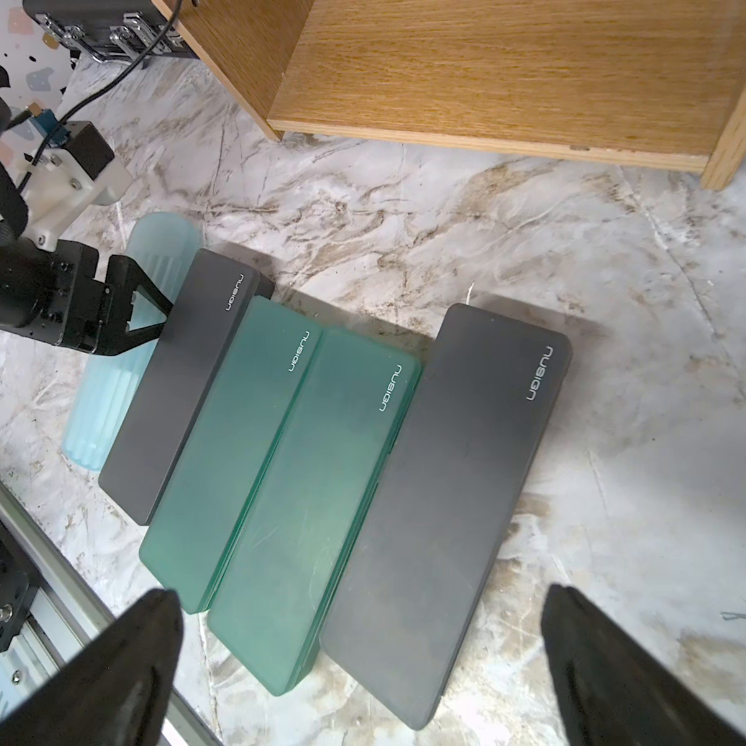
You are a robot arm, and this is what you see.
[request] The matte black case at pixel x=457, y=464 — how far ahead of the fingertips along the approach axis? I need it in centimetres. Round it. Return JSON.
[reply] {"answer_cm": 11}
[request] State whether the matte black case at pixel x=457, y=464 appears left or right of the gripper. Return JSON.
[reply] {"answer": "right"}
